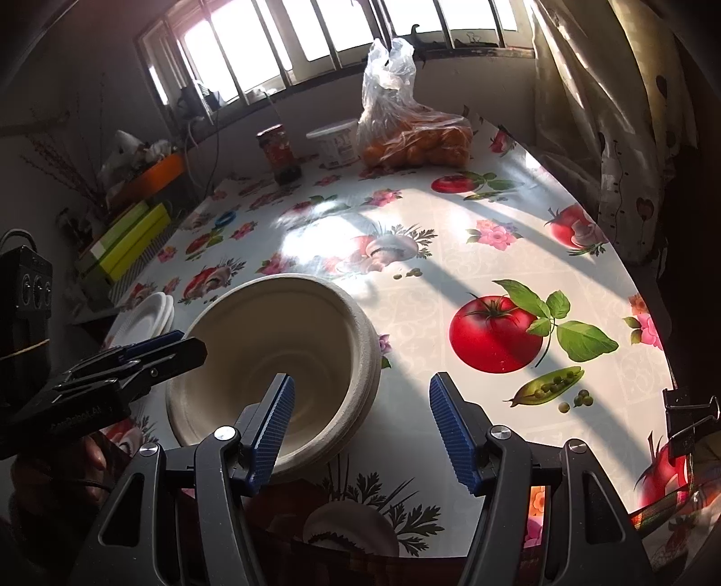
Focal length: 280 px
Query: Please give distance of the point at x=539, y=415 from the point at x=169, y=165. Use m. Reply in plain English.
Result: The point at x=539, y=415 and the point at x=169, y=165 are 0.969 m apart.
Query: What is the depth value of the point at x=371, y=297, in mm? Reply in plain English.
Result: From where the picture was taken, the point at x=371, y=297 is about 237 mm away.
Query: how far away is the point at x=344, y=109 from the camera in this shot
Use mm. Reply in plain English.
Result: From the lens, the point at x=344, y=109 is about 566 mm away.
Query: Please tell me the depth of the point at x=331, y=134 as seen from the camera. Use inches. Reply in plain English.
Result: In this image, the depth of the point at x=331, y=134 is roughly 18.6 in.
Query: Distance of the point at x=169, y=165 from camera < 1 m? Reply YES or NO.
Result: YES
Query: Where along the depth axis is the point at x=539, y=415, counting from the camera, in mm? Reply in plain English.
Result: Along the camera's viewing axis, the point at x=539, y=415 is 128 mm out.
